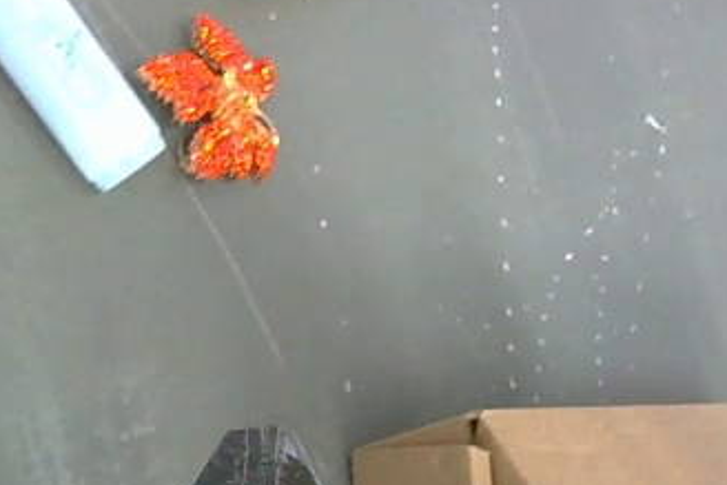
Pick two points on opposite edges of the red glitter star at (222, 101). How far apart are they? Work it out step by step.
Physical size ≈ 4.1 cm
Edges: (193, 42), (260, 179)
Apparent size = √((260 - 193)² + (179 - 42)²) = 153 px
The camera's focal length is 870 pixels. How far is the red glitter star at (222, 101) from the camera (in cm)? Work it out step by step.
Depth = focal length × physical size / apparent size = 870 × 4.1 / 153 = 23.3 cm
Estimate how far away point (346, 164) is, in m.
0.260
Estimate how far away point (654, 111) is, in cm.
33.8
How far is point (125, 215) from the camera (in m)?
0.223
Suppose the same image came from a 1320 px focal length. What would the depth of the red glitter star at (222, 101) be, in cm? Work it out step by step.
Depth = focal length × physical size / apparent size = 1320 × 4.1 / 153 = 35.4 cm
